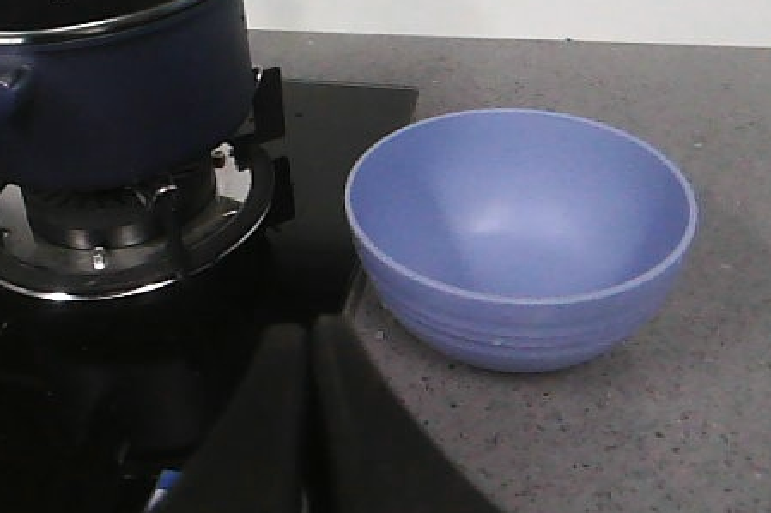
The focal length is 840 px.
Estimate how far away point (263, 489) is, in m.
0.074
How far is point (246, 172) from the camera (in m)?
0.514
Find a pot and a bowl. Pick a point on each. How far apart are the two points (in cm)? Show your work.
Pot: at (86, 35), depth ≈ 36.4 cm
Bowl: at (524, 235), depth ≈ 43.5 cm
Offset in the image plane ≈ 22.7 cm
Depth offset = 43.5 − 36.4 = 7.1 cm
Distance = √(offset in the image plane² + depth offset²) = √(22.7² + 7.1²) = 23.8 cm
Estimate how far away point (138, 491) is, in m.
0.336
